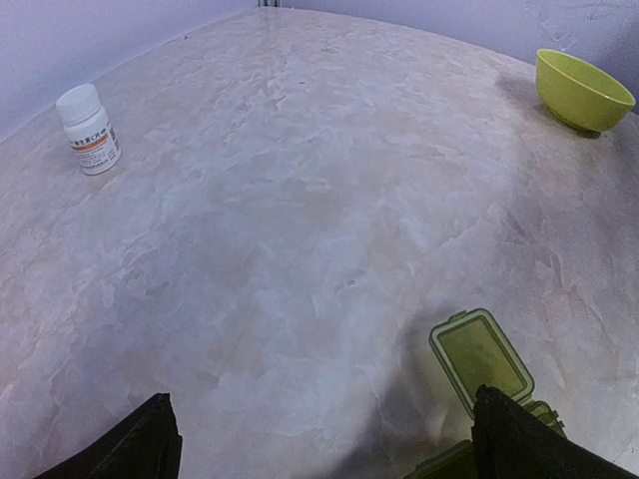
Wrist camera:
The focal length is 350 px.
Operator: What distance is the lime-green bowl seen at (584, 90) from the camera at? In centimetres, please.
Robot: The lime-green bowl seen at (584, 90) sits about 22.1 cm away.
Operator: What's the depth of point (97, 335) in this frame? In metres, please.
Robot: It's about 0.136 m away.
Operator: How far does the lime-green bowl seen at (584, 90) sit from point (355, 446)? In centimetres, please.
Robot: Roughly 31.1 cm.
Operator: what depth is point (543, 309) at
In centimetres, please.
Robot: 14.7 cm.
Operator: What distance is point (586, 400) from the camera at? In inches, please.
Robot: 4.5 in.
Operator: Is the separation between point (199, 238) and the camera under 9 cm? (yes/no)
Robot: no
